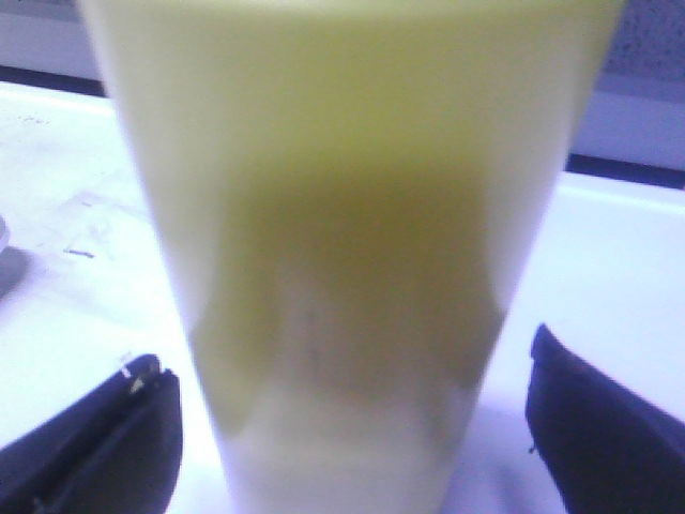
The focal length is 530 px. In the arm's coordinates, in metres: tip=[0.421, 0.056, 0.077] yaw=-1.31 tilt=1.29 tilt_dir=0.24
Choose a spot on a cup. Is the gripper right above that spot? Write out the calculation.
Cup: at (350, 160)
Going straight down, the gripper lands at: (352, 389)
Offset right in the picture ~ -0.003 m
Offset up in the picture ~ -0.008 m (as if seen from straight overhead; perspective puts the point's pixel above the landing spot)
Picture right, in the arm's axes = (cos(yaw), sin(yaw)) = (cos(-1.31), sin(-1.31)) = (0.258, -0.966)
Picture up, in the arm's axes = (-sin(yaw), cos(yaw)) = (0.966, 0.258)
Move = offset right * picture right + offset up * picture up = -0.003 * (0.258, -0.966) + (-0.008) * (0.966, 0.258) = (-0.009, 0.001) m
Target = tip + move = (0.421, 0.056) + (-0.009, 0.001) = (0.412, 0.057) m
Length of the move = sqrt((-0.009)**2 + 0.001**2) = 0.009 m
Lined up (within 0.02 m)? 0.009 < 0.02, so yes
